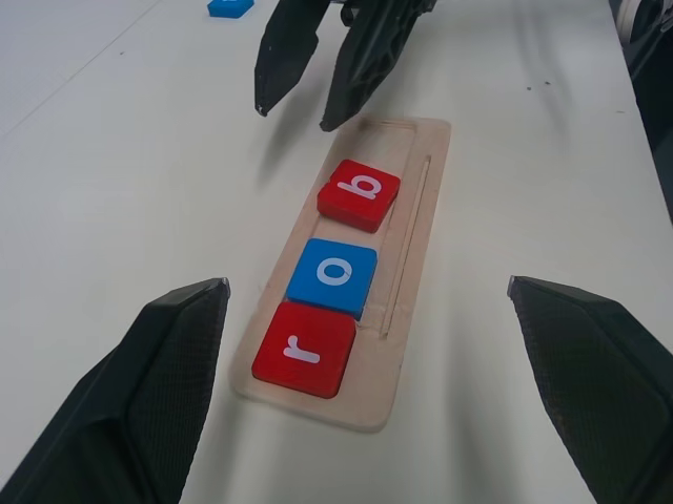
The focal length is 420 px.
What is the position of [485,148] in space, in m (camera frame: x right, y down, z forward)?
(0.072, -0.050, 0.211)

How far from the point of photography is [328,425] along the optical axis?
5.49 inches

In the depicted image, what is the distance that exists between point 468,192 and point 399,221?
0.117ft

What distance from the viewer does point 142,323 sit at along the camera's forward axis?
0.241ft

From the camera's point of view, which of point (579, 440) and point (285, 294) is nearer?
point (579, 440)

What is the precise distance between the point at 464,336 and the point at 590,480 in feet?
0.258

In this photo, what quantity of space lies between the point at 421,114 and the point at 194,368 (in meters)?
0.197

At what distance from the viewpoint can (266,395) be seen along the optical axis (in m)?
0.145

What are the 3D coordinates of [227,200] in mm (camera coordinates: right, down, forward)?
(-55, -24, 209)

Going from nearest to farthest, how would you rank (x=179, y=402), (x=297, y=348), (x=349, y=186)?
(x=179, y=402) → (x=297, y=348) → (x=349, y=186)

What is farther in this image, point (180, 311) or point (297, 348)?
point (297, 348)

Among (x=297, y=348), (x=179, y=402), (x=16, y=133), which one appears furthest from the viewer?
(x=16, y=133)

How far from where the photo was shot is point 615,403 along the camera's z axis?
67mm

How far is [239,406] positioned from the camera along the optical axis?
145mm

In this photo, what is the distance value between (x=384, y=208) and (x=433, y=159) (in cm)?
4.6

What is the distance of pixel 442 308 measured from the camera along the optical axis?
0.523 feet

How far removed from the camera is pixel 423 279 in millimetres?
168

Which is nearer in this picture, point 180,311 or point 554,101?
point 180,311

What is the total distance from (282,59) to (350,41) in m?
0.042

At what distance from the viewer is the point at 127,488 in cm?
6.1

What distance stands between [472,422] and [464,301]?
1.75 inches

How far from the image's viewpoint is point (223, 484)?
13.1 centimetres

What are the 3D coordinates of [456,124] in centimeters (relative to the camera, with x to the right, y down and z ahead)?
(6.2, -6.7, 22.6)
